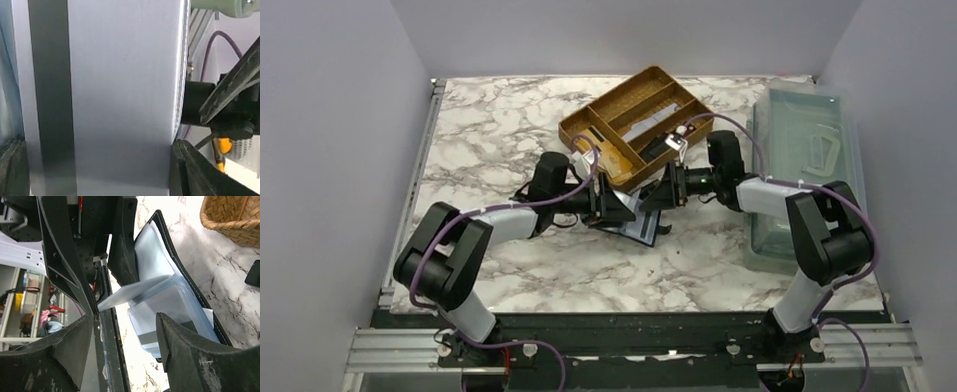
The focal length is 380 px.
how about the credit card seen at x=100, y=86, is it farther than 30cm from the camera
no
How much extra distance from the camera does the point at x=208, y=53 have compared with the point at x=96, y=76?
about 62.7cm
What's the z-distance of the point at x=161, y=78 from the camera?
about 12.7cm
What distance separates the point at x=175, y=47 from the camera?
about 12.3cm
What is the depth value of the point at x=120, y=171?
about 14.2cm
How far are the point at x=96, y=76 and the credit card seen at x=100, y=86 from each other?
about 0.4cm
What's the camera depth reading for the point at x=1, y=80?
about 13.2cm
